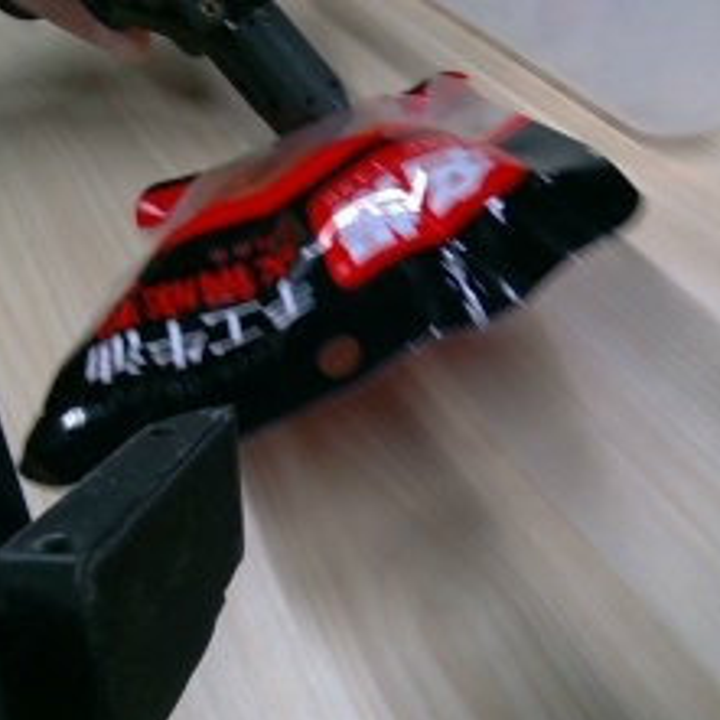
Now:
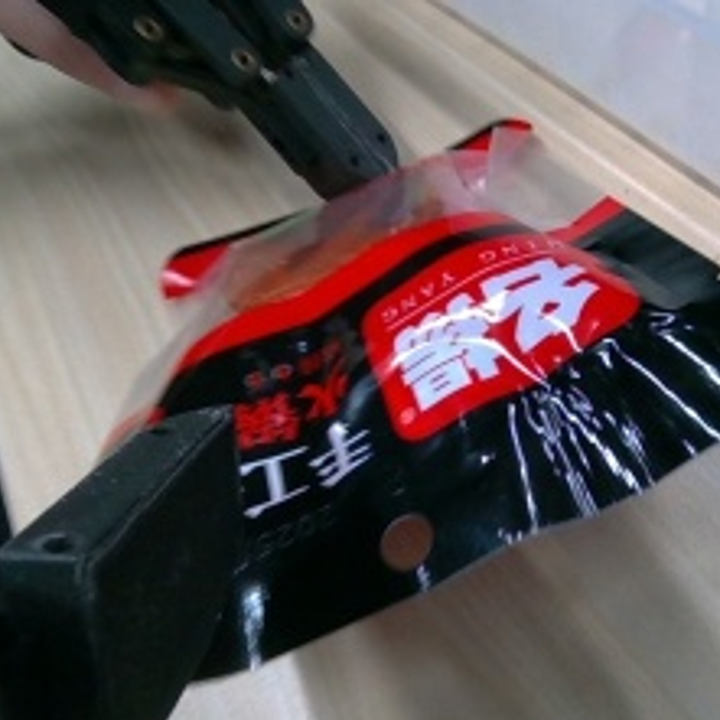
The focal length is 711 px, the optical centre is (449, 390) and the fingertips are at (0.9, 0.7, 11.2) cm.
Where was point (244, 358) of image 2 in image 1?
[208, 242]
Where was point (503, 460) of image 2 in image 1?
[416, 293]
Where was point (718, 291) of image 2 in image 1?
[586, 161]
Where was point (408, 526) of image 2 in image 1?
[341, 347]
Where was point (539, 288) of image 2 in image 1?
[450, 168]
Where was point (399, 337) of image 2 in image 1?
[337, 214]
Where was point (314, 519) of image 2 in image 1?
[266, 351]
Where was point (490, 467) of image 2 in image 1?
[406, 298]
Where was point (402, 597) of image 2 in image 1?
[330, 389]
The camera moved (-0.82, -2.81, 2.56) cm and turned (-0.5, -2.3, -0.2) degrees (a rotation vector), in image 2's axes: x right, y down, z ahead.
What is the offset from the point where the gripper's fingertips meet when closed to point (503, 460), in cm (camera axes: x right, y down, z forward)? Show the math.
Same point in image 1: (416, 293)
Lens distortion: small
Corrected for the turn = (416, 293) rotated by (0.5, 2.3, 0.2) degrees = (445, 287)
Parallax in y = 287 - 460 = -173 px
Pixels from centre = 287 - 390 = -103 px
Depth = (focal length * move down - pixels from centre * move ahead) / parallax = (711 * (-2.81) - (-103) * 2.56) / (-173) = (-1997.91 - (-263.68)) / (-173) = -1734.23 / (-173) = 10.0 cm
Right of the camera = (x - centre x) * depth / focal length = (503 - 449) * 10.0 / 711 = 0.8 cm
Down from the camera = (y - centre y) * depth / focal length = (460 - 390) * 10.0 / 711 = 1.0 cm
Offset = (right, down, depth) - fingertips = (0.8, 1.0, 10.0) - (0.9, 0.7, 11.2) = (-0.1, 0.3, -1.2) cm
Would closing now pinch that exact spot? yes
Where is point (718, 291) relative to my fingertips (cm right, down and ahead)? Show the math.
Same point in image 1: (586, 161)
Lens distortion: small
Corrected for the turn = (586, 161) rotated by (0.5, 2.3, 0.2) degrees = (617, 153)
Parallax in y = 153 - 291 = -138 px
Pixels from centre = 153 - 390 = -237 px
Depth = (focal length * move down - pixels from centre * move ahead) / parallax = (711 * (-2.81) - (-237) * 2.56) / (-138) = (-1997.91 - (-606.72)) / (-138) = -1391.19 / (-138) = 10.1 cm
Right of the camera = (x - centre x) * depth / focal length = (718 - 449) * 10.1 / 711 = 3.8 cm
Down from the camera = (y - centre y) * depth / focal length = (291 - 390) * 10.1 / 711 = -1.4 cm
Offset = (right, down, depth) - fingertips = (3.8, -1.4, 10.1) - (0.9, 0.7, 11.2) = (2.9, -2.1, -1.1) cm
Would closing now pinch that exact spot? no
